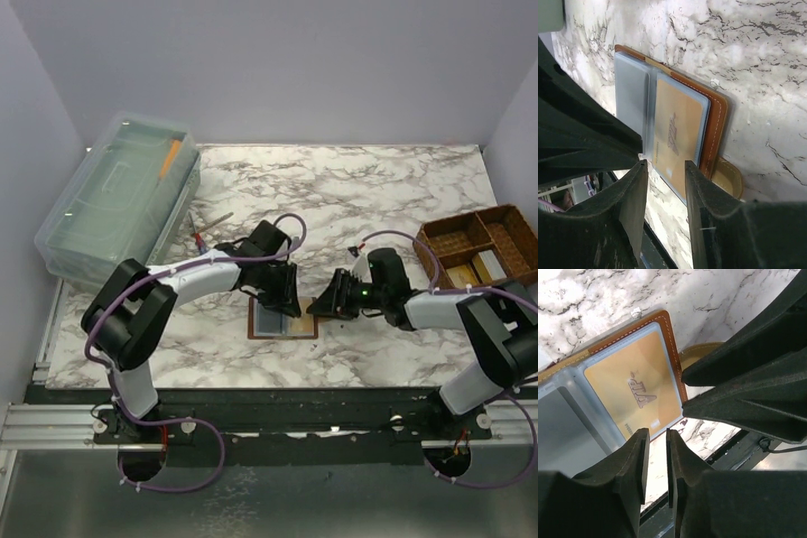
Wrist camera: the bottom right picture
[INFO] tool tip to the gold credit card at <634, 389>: 3.5 cm
